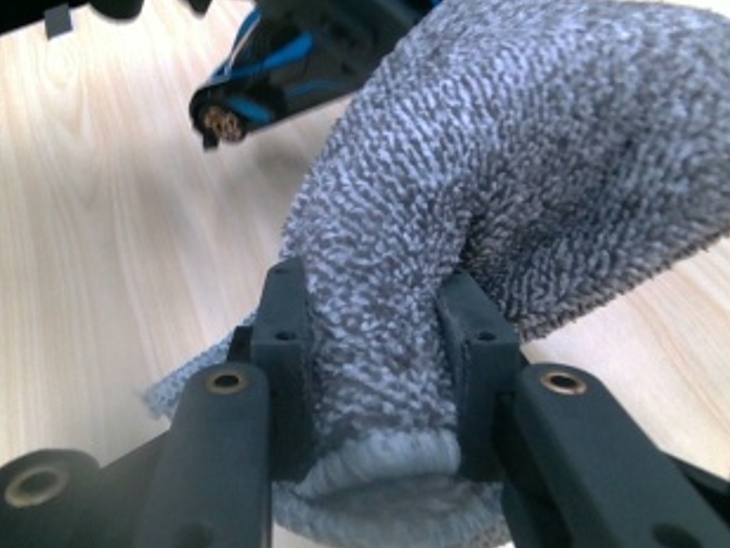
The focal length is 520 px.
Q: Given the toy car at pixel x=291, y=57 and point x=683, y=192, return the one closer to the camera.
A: point x=683, y=192
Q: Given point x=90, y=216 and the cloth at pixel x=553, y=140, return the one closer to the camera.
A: the cloth at pixel x=553, y=140
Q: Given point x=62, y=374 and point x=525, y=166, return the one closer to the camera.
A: point x=525, y=166
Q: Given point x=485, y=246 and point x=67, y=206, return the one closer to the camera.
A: point x=485, y=246
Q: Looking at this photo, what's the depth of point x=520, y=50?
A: around 9.1 cm
